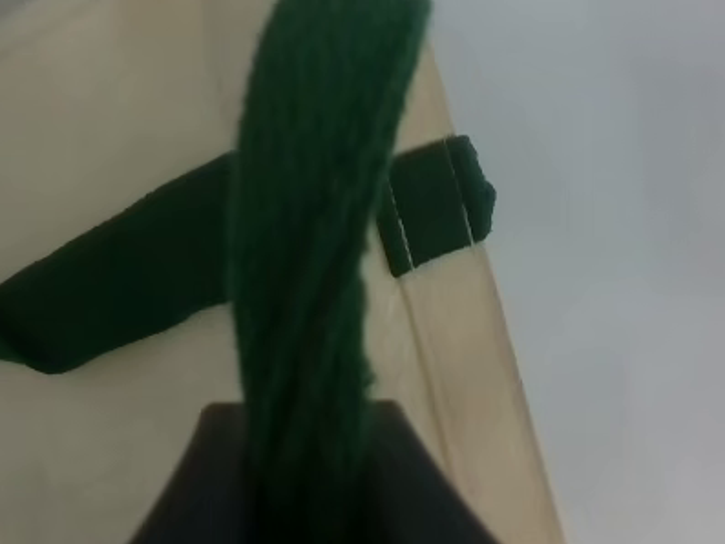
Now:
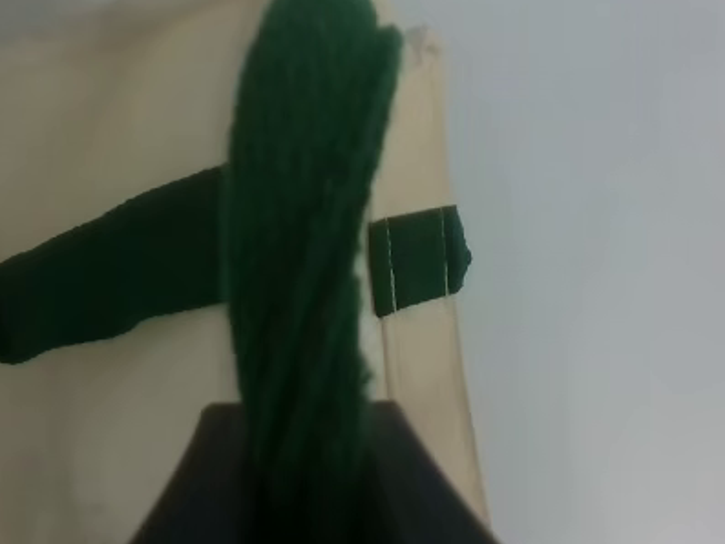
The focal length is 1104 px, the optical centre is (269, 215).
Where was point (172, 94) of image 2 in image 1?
[207, 76]
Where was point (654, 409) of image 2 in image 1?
[705, 407]
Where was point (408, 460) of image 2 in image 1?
on the gripper
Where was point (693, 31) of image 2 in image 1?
out of view
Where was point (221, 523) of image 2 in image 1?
on the gripper
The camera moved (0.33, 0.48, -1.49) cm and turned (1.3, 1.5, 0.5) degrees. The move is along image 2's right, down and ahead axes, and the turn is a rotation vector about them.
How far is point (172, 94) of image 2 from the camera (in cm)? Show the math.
Match in image 1: (207, 76)
Lens distortion: small
With the camera's turn undone = (207, 76) rotated by (-1.3, -1.5, -0.5) degrees = (177, 102)
Parallax in y = 102 − 94 = 8 px, too small to triangulate
Depth by eye ≈ 41.3 cm
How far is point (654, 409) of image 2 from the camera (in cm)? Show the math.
Match in image 1: (705, 407)
Lens distortion: small
With the camera's turn undone = (705, 407) rotated by (-1.3, -1.5, -0.5) degrees = (675, 427)
Parallax in x = 675 − 654 = 21 px
Pixels from centre = 675 − 269 = 406 px
Depth = (focal length × move right − pixels from centre × move ahead) / parallax = (1104 × 0.33 − 406 × (-1.49)) / 21 = (364.32 − (-604.94)) / 21 = 969.26 / 21 = 46.2 cm
